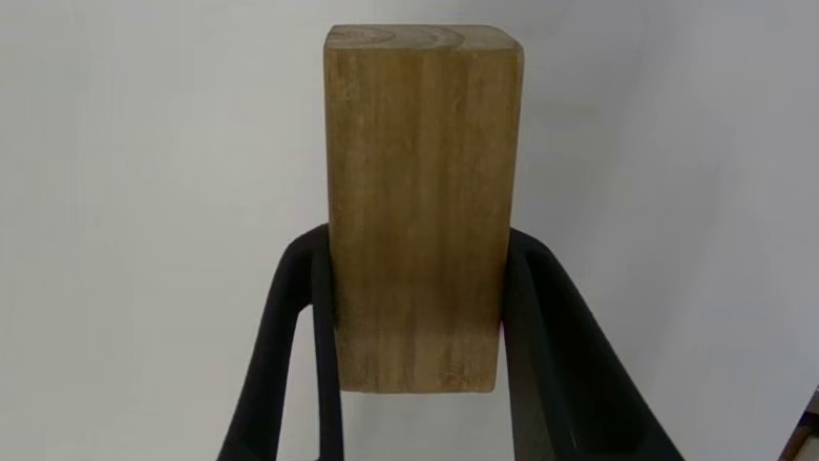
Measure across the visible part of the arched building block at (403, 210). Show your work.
True size ≈ 2.8 cm
Opposite edges: (329, 210), (510, 210)
Size in pixels = 510 - 329 = 181 px
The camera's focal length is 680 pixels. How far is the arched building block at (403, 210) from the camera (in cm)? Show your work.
Depth = focal length · true size / size in pixels = 680 · 2.8 / 181 = 10.5 cm
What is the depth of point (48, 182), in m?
0.21
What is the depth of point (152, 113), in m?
0.20
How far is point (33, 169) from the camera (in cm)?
21.1
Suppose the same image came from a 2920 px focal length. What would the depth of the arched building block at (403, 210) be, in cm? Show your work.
Depth = focal length · true size / size in pixels = 2920 · 2.8 / 181 = 45.2 cm
